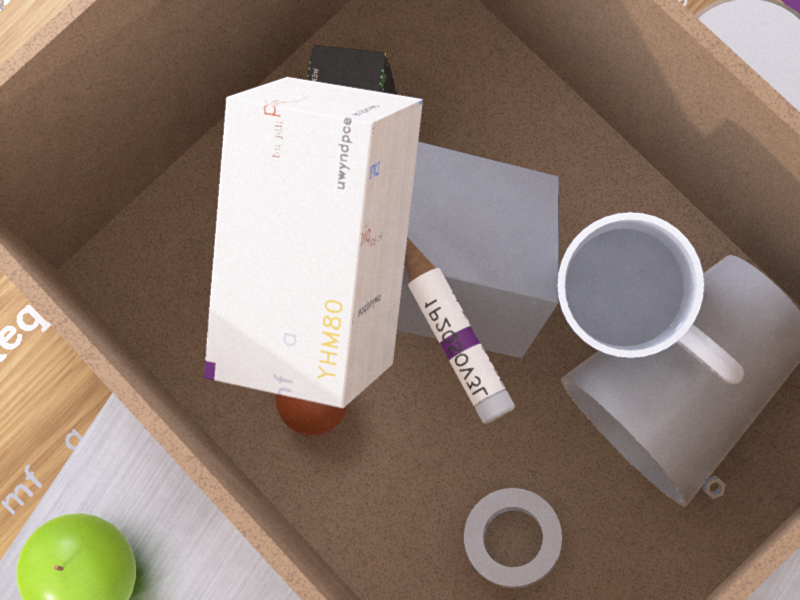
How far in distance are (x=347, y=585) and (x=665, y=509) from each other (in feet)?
0.580

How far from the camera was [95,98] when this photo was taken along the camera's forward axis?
87.5 centimetres

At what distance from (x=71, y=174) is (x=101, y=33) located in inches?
4.51

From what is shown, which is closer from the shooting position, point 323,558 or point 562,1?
point 562,1

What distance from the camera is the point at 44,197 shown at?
3.009 ft

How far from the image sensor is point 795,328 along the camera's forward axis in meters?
0.884

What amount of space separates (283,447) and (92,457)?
10.9cm

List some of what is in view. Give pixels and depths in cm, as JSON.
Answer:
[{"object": "cup", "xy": [687, 391], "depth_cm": 86.7}, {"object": "mug", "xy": [638, 291], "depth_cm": 87.7}]

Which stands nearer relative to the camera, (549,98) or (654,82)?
(654,82)

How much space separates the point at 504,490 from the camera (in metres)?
0.932

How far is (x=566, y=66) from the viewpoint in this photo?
971 mm

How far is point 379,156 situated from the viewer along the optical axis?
2.476 ft

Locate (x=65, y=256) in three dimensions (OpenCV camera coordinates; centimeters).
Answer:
(-19.1, -2.5, 99.6)

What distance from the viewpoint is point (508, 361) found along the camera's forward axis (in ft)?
3.170

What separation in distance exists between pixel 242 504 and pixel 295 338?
0.076 metres

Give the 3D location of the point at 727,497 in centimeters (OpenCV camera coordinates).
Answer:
(17.6, 10.6, 93.9)

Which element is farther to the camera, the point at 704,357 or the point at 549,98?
the point at 549,98

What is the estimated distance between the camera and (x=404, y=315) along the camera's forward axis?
0.871m
